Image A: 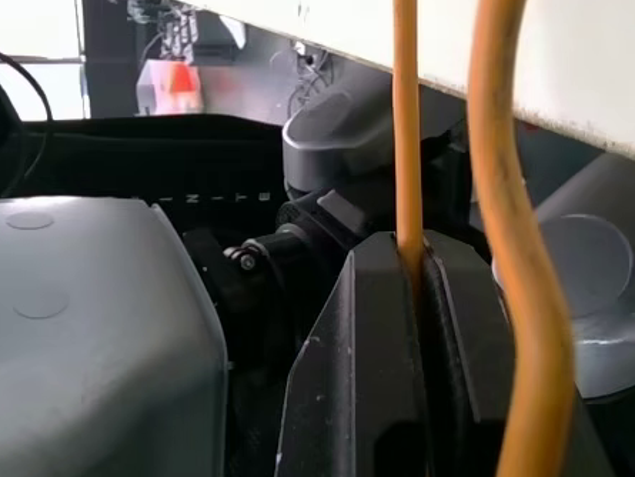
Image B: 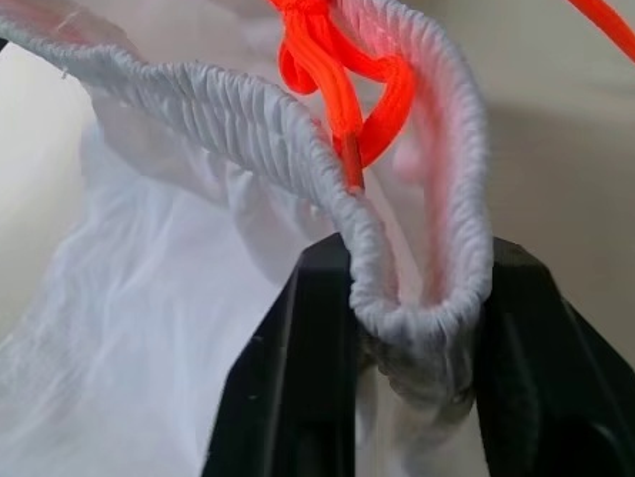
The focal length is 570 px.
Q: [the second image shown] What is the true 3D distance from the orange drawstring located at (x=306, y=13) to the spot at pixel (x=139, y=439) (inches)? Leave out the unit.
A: 6.7
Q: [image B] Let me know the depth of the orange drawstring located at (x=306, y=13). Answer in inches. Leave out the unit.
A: 3.9
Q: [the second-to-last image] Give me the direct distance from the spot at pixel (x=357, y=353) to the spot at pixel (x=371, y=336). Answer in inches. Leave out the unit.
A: 0.1
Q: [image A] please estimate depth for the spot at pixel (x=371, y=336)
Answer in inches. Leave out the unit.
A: 2.6
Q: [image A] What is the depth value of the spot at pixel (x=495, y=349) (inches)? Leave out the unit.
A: 2.5
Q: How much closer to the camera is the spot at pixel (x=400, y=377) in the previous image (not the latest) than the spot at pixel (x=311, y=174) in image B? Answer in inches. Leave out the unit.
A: 0.8
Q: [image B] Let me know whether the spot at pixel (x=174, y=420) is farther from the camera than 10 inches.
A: no
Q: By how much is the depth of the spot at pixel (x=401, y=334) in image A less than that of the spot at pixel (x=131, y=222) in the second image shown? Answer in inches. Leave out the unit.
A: 8.2
